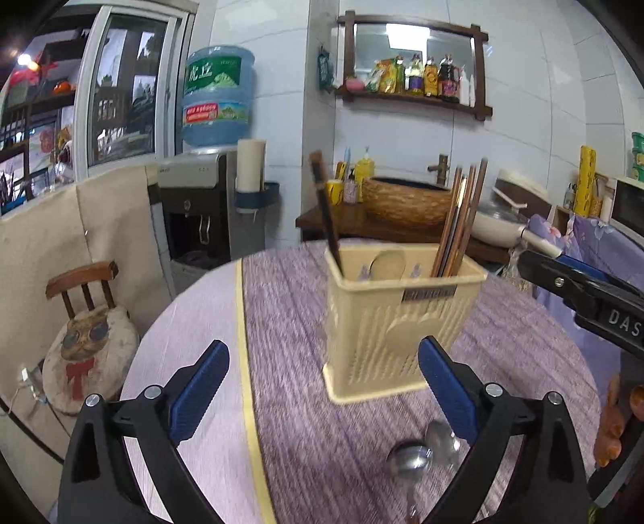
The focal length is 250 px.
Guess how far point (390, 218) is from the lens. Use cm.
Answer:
approximately 84.1 centimetres
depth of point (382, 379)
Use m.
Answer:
approximately 0.235 metres
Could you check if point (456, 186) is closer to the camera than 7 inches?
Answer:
no
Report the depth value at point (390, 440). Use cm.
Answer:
approximately 19.9 centimetres
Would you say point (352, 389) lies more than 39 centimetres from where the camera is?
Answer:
no
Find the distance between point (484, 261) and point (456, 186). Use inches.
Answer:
approximately 25.8 inches
